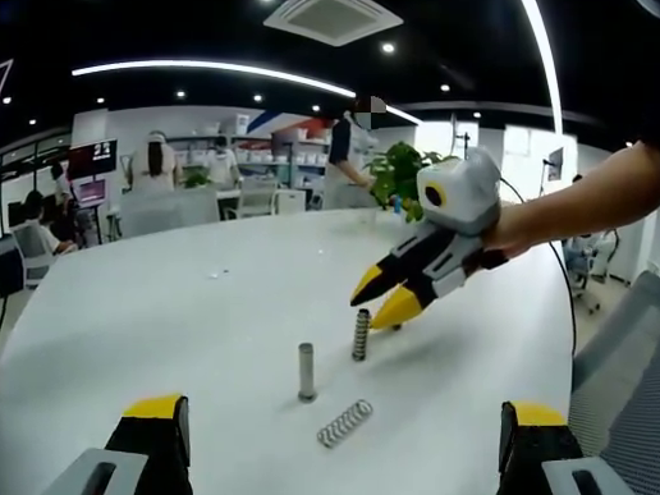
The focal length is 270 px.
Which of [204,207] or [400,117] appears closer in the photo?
[204,207]

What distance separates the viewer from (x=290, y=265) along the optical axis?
1.879ft

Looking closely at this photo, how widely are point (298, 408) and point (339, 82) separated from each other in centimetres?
539.0

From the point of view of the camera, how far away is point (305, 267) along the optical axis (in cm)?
56.1

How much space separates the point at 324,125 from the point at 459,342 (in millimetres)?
5909

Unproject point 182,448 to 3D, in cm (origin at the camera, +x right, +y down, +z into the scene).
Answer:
(-5.2, 6.5, 6.2)

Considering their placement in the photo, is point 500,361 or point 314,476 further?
point 500,361

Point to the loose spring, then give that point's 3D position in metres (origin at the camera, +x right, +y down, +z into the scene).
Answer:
(345,425), at (0.010, 0.140, 0.181)

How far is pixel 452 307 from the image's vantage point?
39.2 cm

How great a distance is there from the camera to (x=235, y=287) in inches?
17.69

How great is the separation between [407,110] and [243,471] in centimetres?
638.5

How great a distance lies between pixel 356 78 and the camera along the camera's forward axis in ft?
14.055

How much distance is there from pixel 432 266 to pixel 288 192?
317.2 centimetres

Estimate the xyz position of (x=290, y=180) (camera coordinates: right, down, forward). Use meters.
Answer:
(-0.642, -1.089, 4.310)

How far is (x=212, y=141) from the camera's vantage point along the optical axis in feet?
14.899

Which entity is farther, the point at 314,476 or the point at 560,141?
the point at 560,141

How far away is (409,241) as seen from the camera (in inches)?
11.41

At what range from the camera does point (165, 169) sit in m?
1.966
